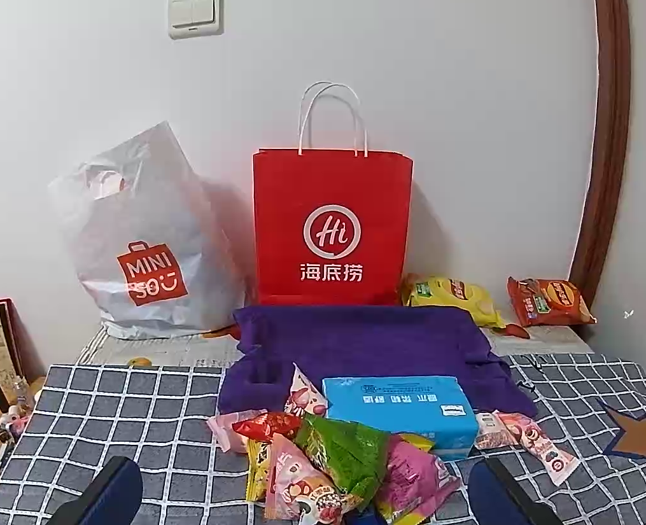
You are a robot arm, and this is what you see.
Seen from the camera, point (375,164) lies at a depth of 54.9 centimetres.
In this image, the depth of point (378,54) is roughly 59.6 centimetres.
As far as I can tell, point (272,471) is 30.0 centimetres from the camera.
Point (375,164) and point (320,338) sit about 26.8 centimetres from each other.
